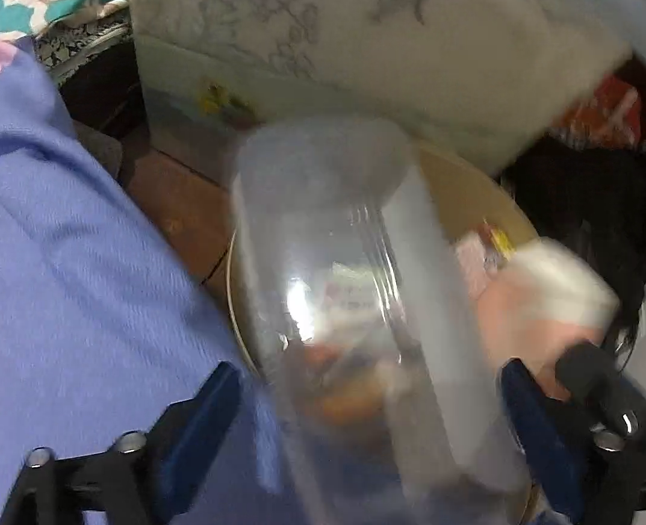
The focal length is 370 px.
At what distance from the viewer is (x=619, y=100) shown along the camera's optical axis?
62.0cm

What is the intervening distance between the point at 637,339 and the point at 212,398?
32.32 inches

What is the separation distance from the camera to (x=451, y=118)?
0.224 m

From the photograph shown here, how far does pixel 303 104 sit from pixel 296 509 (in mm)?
257

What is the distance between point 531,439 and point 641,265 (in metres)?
0.714

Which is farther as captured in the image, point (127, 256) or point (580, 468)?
point (127, 256)

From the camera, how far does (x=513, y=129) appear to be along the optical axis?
218 mm

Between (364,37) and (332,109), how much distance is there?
0.220 ft

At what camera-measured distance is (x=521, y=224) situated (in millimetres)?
235

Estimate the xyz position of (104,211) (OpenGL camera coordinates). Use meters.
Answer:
(-0.102, 0.024, -0.149)

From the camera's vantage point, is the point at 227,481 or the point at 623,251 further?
the point at 623,251

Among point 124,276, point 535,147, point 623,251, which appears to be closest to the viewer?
point 124,276

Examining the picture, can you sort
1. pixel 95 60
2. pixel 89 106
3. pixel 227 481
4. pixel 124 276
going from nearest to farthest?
pixel 227 481 → pixel 124 276 → pixel 95 60 → pixel 89 106

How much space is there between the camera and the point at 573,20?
13.2 cm

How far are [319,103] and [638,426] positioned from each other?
26.8 cm

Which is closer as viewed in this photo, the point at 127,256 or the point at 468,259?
the point at 127,256

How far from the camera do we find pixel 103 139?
360mm

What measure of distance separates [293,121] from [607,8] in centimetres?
23.6

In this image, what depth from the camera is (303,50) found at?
22.3 cm

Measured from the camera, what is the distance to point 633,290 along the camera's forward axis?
19.46 inches

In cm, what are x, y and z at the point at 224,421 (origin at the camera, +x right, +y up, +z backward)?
(-2.8, -4.4, -9.4)

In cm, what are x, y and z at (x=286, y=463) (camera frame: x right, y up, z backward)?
(-1.5, -7.1, -11.8)

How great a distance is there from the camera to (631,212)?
1.714ft
